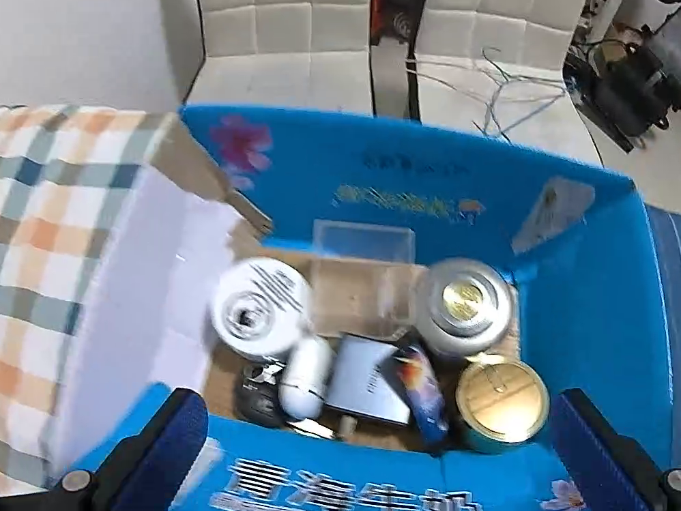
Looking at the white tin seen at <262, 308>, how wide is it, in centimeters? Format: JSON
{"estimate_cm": 7}

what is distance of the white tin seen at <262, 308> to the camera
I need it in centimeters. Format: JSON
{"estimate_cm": 27}

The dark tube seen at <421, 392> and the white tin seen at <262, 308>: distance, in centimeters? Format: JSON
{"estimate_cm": 12}

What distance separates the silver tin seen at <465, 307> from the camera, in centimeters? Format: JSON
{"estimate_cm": 27}

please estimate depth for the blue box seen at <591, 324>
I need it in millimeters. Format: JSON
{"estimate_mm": 264}

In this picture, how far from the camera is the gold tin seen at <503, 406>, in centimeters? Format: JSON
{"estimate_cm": 26}

